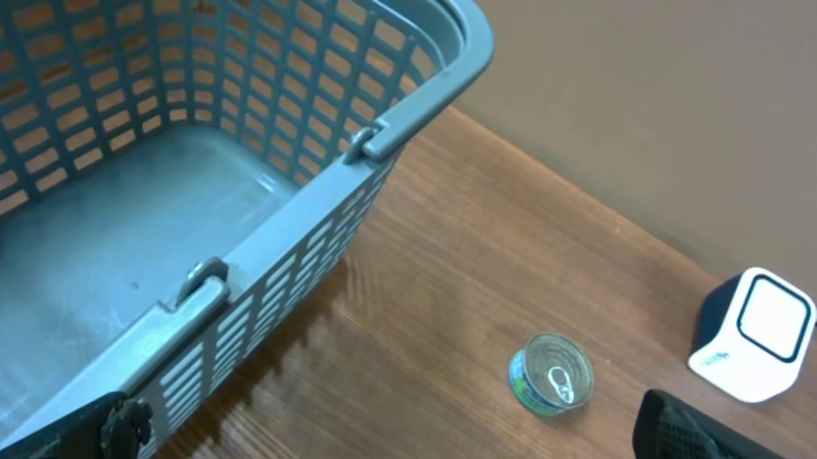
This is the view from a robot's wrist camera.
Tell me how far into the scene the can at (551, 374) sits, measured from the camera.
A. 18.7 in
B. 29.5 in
A. 18.7 in
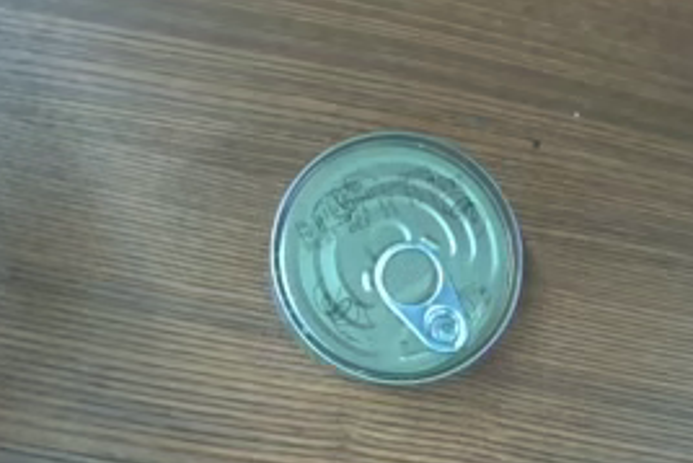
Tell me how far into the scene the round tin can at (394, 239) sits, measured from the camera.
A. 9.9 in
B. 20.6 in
A. 9.9 in
